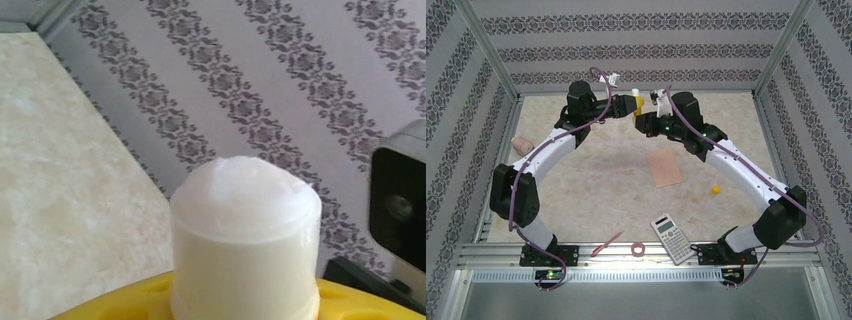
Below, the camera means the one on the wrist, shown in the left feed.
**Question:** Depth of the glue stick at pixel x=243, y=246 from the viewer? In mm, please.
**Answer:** It's about 56 mm away.

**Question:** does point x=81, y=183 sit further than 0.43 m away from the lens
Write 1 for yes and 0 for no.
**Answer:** 1

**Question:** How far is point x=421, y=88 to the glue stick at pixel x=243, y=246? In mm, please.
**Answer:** That's roughly 653 mm.

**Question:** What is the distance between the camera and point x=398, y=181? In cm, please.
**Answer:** Depth: 12 cm.

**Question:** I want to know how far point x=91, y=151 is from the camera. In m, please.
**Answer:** Roughly 0.63 m.

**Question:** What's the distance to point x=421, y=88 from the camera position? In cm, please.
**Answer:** I'd say 60 cm.

